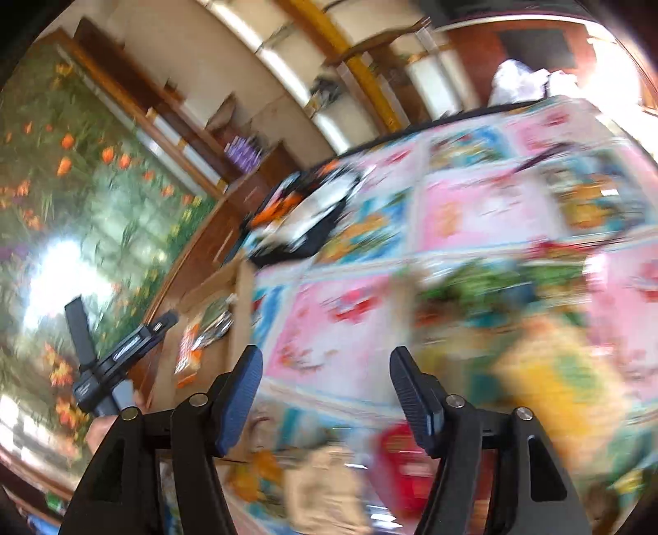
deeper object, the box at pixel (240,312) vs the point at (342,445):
the box at pixel (240,312)
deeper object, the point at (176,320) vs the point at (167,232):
the point at (167,232)
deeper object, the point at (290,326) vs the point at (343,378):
the point at (290,326)
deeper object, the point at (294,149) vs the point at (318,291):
the point at (294,149)
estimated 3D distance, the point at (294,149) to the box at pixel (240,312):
1595 mm
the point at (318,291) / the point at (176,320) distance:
182 mm
